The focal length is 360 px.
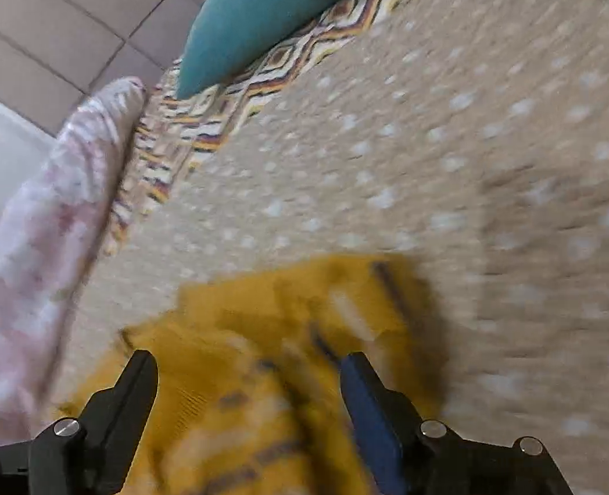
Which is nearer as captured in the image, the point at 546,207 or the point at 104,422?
the point at 104,422

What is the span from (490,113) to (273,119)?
24.0 centimetres

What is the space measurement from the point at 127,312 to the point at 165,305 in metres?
0.090

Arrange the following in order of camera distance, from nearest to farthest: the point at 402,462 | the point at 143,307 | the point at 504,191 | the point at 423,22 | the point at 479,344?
the point at 402,462
the point at 479,344
the point at 504,191
the point at 423,22
the point at 143,307

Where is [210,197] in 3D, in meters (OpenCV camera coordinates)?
(-0.103, -0.056, 0.380)

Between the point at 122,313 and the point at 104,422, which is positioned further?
the point at 122,313

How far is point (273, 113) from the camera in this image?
378mm

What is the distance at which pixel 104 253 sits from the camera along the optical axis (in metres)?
0.577

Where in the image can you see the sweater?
[254,414]

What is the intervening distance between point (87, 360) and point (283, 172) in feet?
1.185

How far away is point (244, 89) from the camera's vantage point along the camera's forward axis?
0.501m

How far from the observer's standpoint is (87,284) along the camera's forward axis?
54.4cm

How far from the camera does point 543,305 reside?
129mm

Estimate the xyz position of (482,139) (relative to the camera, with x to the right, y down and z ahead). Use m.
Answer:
(0.108, -0.064, 0.189)

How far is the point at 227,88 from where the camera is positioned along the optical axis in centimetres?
56.5

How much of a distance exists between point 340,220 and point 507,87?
0.149m

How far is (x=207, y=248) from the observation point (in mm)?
329

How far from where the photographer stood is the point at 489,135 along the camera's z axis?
0.186 meters
